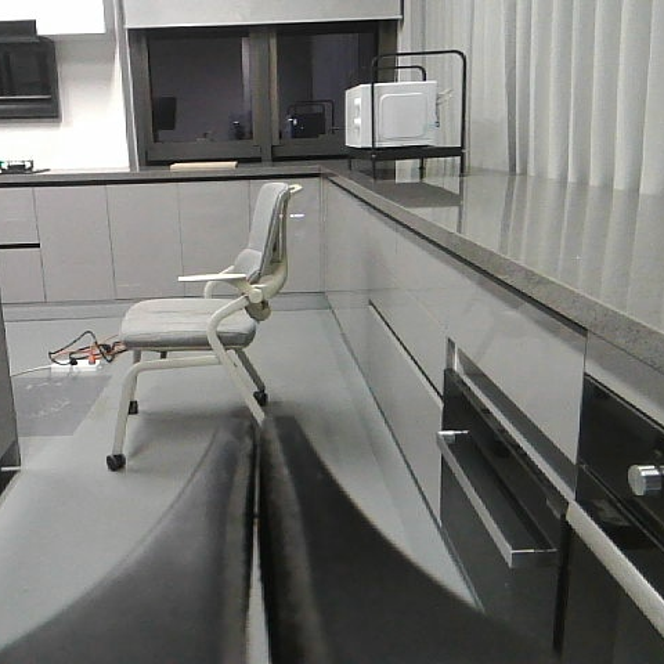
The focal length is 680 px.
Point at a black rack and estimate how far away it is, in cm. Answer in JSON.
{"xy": [375, 152], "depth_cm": 268.0}
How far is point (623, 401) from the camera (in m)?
0.763
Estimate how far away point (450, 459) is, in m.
1.402
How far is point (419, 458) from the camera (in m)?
1.835
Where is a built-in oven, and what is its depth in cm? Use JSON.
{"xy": [642, 512], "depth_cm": 73.7}
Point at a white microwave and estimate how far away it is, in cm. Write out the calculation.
Pixel: (406, 114)
Edges: (346, 116), (436, 112)
Apparent span = sqrt((436 - 346)^2 + (116 - 112)^2) = 90 px
Physical span: about 38.8 cm
Depth = focal length * physical span / apparent span = 680 * 38.8 / 90 = 293.2 cm
